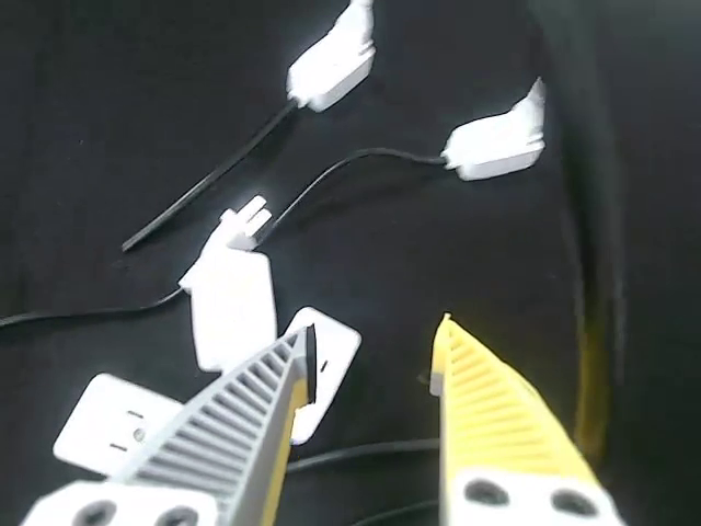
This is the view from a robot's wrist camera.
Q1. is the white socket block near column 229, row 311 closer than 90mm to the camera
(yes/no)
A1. No.

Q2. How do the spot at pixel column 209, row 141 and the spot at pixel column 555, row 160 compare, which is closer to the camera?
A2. The spot at pixel column 209, row 141.

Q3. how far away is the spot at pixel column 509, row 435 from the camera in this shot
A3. 91mm.

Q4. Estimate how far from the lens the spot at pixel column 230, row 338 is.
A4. 199mm.

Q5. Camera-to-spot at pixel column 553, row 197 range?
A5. 298mm.

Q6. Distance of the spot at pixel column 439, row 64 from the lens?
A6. 335mm.

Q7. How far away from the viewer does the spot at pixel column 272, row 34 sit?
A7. 319mm.

